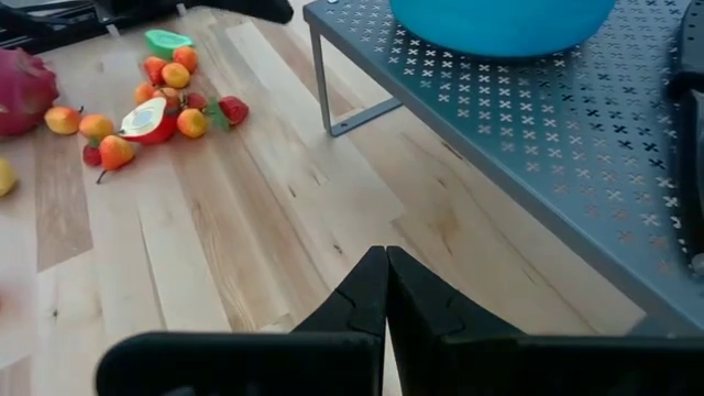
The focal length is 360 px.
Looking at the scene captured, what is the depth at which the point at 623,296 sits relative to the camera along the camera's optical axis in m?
0.27

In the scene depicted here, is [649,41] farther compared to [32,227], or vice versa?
[32,227]

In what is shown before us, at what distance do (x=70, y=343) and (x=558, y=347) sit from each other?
0.35 metres

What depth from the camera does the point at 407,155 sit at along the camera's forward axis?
36.5 centimetres

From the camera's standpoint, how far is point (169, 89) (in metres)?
0.41

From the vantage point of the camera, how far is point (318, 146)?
14.96 inches

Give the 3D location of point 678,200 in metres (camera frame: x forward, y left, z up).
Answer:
(0.154, -0.141, 0.000)

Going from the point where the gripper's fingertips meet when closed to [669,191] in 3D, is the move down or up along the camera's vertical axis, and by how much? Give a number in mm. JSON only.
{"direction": "up", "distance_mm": 22}

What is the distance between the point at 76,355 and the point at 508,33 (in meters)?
0.37

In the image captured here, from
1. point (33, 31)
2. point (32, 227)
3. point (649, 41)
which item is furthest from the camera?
point (33, 31)

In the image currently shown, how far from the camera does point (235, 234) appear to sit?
0.32 metres

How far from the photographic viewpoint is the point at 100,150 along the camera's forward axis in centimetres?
36.6

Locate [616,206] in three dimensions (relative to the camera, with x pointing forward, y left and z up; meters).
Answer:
(0.155, -0.115, -0.003)

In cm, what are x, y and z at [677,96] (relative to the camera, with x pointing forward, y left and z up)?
(19.0, -17.4, 5.5)

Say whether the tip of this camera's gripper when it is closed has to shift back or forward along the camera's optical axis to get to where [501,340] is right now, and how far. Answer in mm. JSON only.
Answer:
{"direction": "back", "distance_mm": 69}

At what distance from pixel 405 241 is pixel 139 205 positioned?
10.17 inches

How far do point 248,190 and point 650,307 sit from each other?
1.009 ft

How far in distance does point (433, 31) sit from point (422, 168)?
15.8 cm

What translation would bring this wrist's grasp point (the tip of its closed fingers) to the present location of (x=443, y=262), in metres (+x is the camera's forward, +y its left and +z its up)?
(0.183, -0.064, -0.033)

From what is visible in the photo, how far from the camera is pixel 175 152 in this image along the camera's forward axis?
1.272 feet

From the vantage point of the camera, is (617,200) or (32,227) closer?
(617,200)

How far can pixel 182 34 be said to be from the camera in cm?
53.8

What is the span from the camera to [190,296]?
0.29m

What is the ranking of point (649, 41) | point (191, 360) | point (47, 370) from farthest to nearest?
point (47, 370)
point (649, 41)
point (191, 360)

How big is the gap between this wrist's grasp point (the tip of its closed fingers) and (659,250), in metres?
0.12

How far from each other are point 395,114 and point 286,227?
0.18m

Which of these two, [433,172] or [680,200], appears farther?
[433,172]
